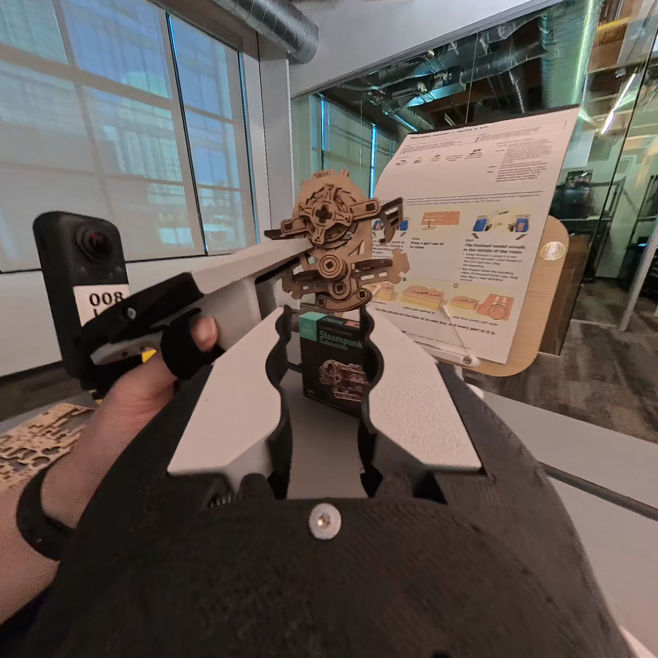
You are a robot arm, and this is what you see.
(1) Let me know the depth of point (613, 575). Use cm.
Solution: 27.4
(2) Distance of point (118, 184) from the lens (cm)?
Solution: 233.6
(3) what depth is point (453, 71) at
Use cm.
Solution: 333.2
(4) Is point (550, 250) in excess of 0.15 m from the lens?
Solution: yes
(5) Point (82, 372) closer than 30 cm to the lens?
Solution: yes
